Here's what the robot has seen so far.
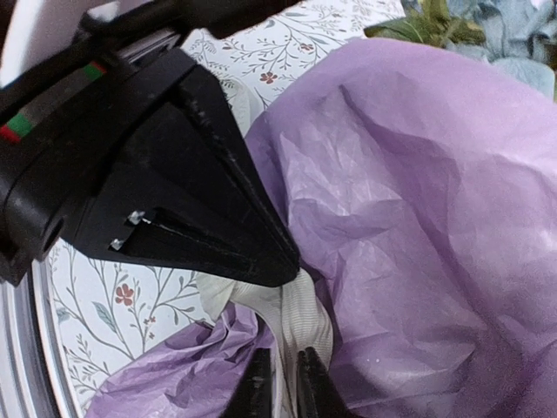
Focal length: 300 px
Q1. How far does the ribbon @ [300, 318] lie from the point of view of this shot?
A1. 0.107 m.

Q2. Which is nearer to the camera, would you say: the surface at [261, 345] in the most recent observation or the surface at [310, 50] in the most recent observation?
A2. The surface at [261, 345] in the most recent observation.

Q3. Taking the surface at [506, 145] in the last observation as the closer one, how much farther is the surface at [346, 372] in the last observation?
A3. 0.038 m.

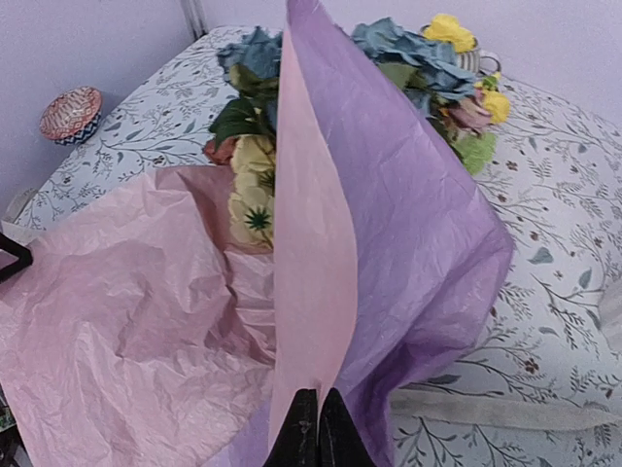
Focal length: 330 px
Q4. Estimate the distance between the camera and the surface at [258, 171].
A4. 0.261 m.

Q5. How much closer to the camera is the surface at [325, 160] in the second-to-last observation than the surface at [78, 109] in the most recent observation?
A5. 0.312 m.

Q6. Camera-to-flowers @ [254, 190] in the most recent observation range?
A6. 0.262 m.

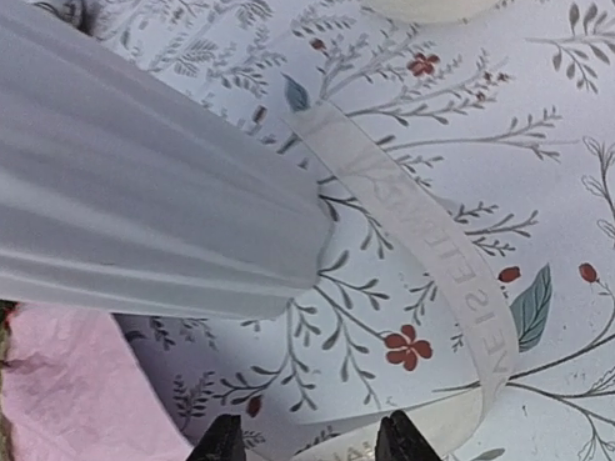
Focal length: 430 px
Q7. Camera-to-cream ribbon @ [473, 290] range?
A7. 0.148 m.

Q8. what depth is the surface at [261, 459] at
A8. 0.181 m.

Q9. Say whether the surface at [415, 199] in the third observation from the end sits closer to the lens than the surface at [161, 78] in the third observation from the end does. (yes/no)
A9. No.

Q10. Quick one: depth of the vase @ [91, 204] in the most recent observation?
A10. 0.090 m.

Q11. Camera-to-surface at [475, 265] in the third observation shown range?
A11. 0.153 m.

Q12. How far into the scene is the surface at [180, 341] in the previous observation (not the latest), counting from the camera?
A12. 0.257 m.

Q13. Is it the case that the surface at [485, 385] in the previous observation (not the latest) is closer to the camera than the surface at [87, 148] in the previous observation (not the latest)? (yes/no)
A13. Yes.

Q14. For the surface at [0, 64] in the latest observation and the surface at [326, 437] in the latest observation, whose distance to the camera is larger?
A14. The surface at [326, 437] in the latest observation.

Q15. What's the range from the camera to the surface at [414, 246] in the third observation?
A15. 0.168 m.

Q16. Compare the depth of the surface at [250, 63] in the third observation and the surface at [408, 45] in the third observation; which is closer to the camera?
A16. The surface at [408, 45] in the third observation.

